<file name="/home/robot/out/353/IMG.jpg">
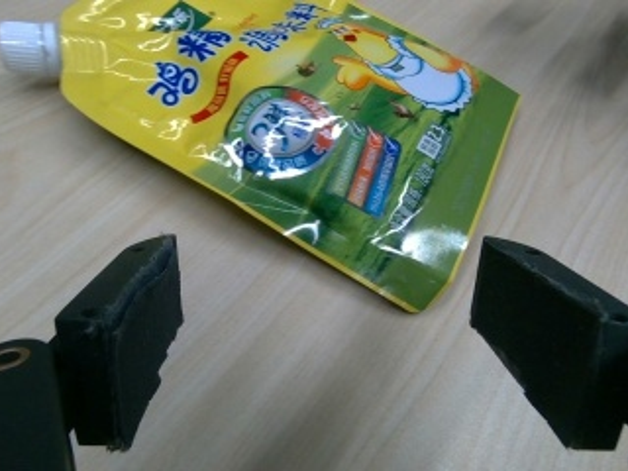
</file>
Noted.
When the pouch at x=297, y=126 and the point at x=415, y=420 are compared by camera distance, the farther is the pouch at x=297, y=126.
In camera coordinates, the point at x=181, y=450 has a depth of 12cm.
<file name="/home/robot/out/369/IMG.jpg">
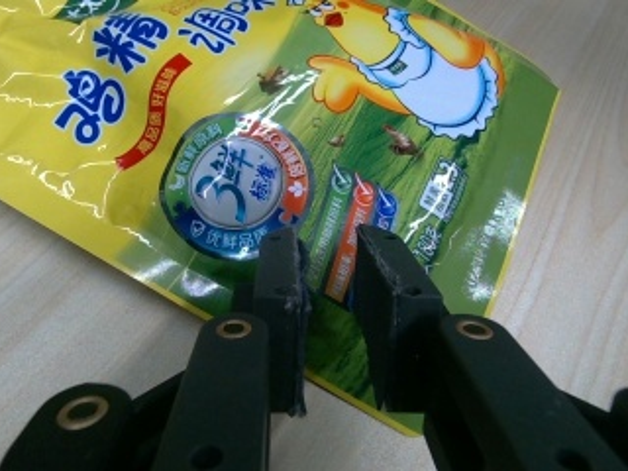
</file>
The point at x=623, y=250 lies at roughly 16cm from the camera.
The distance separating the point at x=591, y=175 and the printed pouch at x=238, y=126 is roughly 14cm.
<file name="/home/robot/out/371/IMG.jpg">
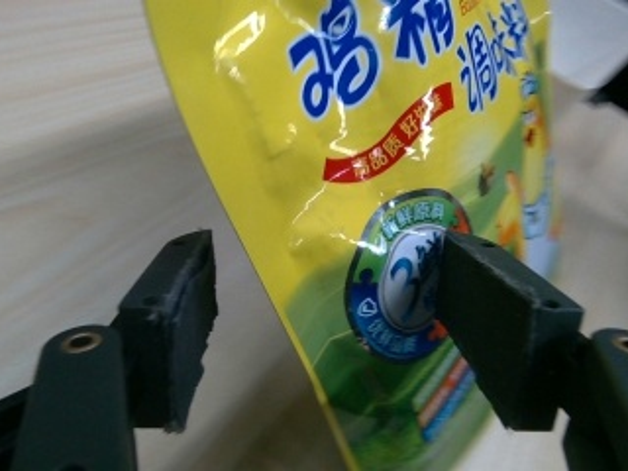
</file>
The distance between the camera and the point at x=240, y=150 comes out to 9cm.
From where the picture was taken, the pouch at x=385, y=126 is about 9cm away.
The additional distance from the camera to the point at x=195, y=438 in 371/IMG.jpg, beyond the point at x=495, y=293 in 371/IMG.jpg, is 5cm.
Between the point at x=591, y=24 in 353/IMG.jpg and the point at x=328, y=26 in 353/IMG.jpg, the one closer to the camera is the point at x=328, y=26 in 353/IMG.jpg.
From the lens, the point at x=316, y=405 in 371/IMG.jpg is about 15cm away.
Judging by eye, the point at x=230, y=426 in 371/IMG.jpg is 14cm from the camera.
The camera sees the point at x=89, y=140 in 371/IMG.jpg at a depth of 19cm.
